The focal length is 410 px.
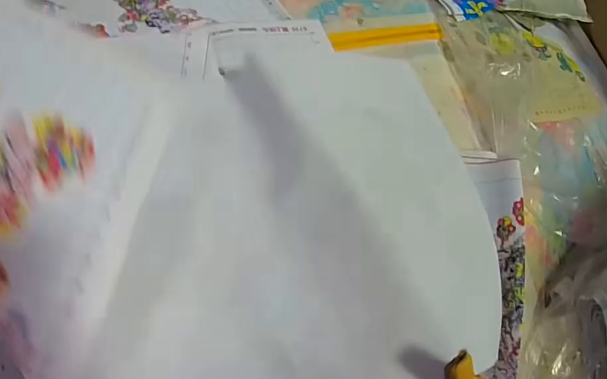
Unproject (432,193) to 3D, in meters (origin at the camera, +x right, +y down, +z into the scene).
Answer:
(0.156, 0.003, 0.472)

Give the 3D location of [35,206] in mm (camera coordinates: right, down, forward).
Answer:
(-217, 11, 283)

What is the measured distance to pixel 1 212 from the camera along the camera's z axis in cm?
26.6

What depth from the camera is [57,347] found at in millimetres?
273

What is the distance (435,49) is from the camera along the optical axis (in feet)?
2.672

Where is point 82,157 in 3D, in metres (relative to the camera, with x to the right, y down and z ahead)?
(-0.192, -0.031, 0.321)

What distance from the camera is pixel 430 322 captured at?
15.11 inches

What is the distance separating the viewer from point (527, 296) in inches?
26.84

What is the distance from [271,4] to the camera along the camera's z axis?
0.730 m

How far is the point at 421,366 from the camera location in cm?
36.6

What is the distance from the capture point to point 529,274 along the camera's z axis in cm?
70.1

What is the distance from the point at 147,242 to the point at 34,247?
193 mm

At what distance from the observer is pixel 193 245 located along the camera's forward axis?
1.547 feet

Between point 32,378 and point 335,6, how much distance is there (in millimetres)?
812
